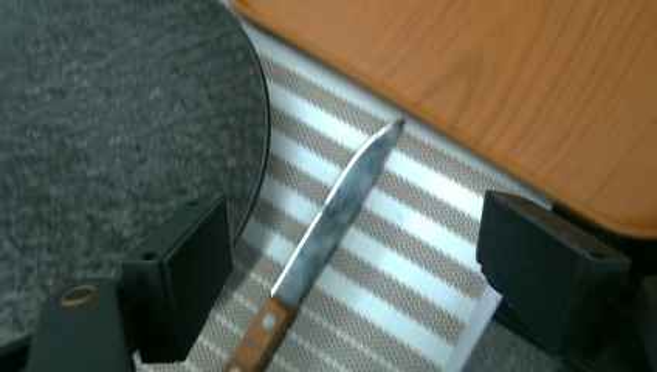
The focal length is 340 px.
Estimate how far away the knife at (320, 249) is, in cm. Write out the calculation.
Real size ≈ 1.6 cm
Edges: (303, 239), (330, 256)
Size in the image = sqrt((330 - 303)^2 + (256 - 239)^2) = 32 px
Distance = focal length * real size / size in the image = 340 * 1.6 / 32 = 17.0 cm
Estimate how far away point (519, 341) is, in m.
0.157
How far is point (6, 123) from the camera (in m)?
0.191
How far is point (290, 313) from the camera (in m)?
0.157
